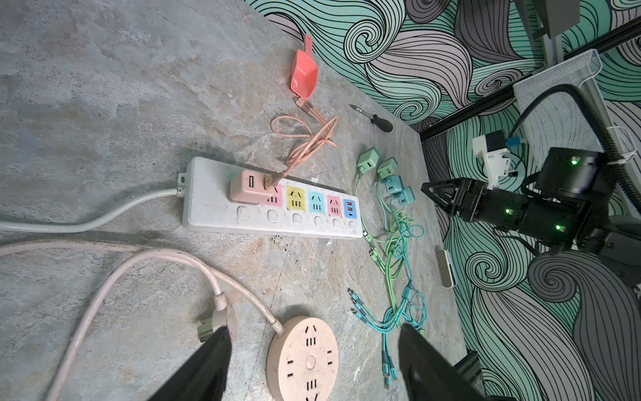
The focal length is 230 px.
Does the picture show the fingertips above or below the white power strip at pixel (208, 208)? Below
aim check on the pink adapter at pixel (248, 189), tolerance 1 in Nope
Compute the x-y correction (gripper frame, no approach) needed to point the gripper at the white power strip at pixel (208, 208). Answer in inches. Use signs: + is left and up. 4.7, -1.1
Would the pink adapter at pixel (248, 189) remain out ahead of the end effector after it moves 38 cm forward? Nope
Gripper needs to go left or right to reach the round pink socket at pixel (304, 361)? left
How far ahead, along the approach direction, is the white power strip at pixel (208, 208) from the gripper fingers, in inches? 6.6
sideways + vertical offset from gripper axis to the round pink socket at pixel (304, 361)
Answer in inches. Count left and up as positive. 0.5, -8.1
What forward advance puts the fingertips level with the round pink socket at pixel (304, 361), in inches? 4.4
